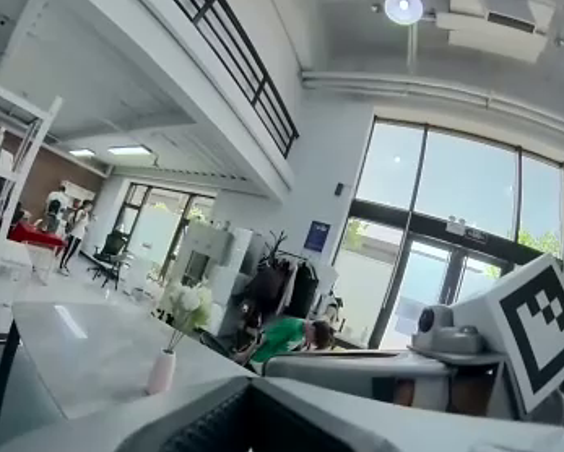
### Of the surface at (36, 143) and the surface at (312, 51), which sits deeper in the scene?
The surface at (312, 51).

### Let me know the depth of the surface at (325, 70). Use m.
Around 4.5 m.

### Which has the larger distance to the camera, the surface at (39, 246) or the surface at (371, 106)?
The surface at (371, 106).

### what is distance of the surface at (119, 244) to the camera
Use m.
Around 4.9 m.

### Distance of the surface at (155, 176) from the lens (m)?
Around 5.1 m.

### Please give distance of the surface at (119, 244) from the surface at (36, 143). Use m.
Around 4.6 m.

